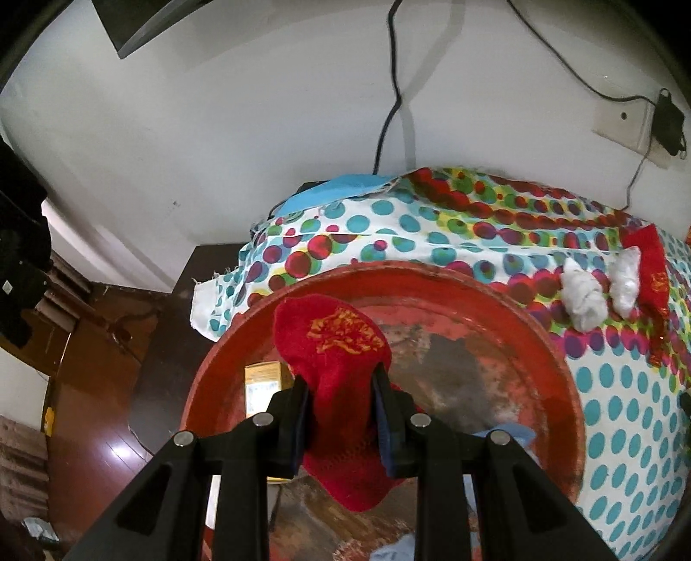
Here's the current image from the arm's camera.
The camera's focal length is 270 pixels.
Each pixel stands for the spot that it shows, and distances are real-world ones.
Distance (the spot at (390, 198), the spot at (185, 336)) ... 0.46 meters
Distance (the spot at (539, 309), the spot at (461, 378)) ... 0.11 meters
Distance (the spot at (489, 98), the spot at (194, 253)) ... 0.67 meters
